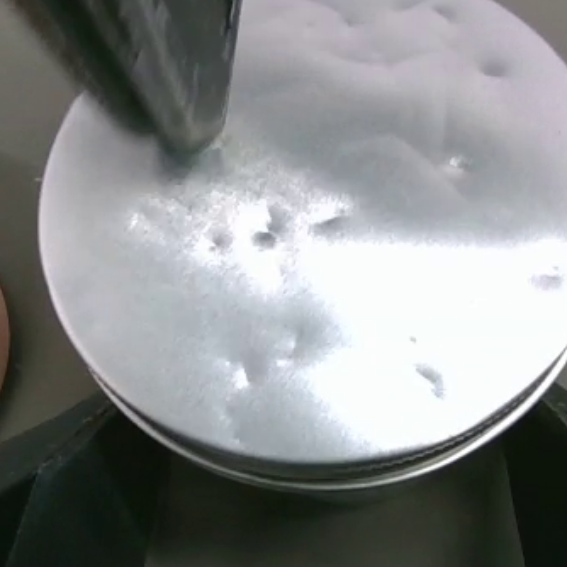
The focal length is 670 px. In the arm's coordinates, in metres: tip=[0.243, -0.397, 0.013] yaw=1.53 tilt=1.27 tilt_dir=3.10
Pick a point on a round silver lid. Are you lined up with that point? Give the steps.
Round silver lid: at (342, 289)
Spot straight below the gripper: (333, 380)
Gap right in the image ≈ 0.002 m
Gap up in the image ≈ -0.008 m, after correcting for the viewing angle (in raw pixels, the point is above the landing spot)
Image right, in the arm's axes = (cos(yaw), sin(yaw)) = (cos(1.53), sin(1.53)) = (0.041, 0.999)
Image up, in the arm's axes = (-sin(yaw), cos(yaw)) = (-0.999, 0.041)
Move = gap right · image right + gap up · image up = 0.002 · (0.041, 0.999) + (-0.008) · (-0.999, 0.041) = (0.008, 0.002) m
Target = tip + move = (0.243, -0.397) + (0.008, 0.002) = (0.251, -0.395) m
Length of the move = √(0.008² + 0.002²) = 0.008 m
Lined up (within 0.02 m)? 0.008 < 0.02, so yes
